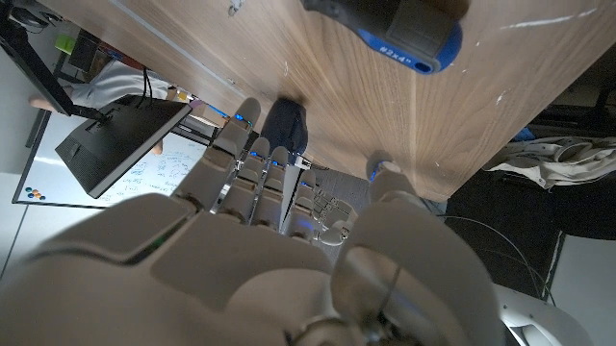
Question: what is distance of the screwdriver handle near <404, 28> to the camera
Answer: 13.2 cm

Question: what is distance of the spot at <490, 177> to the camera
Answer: 163.3 cm

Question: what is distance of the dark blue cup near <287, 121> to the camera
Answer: 38.7 cm

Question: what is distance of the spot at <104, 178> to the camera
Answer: 60.0 cm

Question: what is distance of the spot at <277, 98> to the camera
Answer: 41.7 cm

